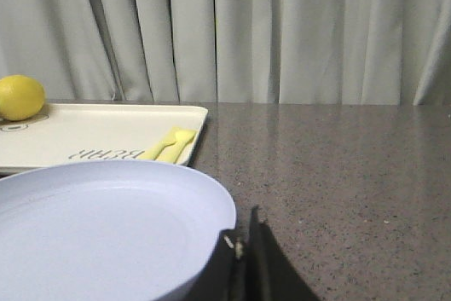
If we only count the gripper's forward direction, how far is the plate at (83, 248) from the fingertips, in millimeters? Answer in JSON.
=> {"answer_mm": 168}
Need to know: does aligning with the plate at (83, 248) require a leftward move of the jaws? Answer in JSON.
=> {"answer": true}
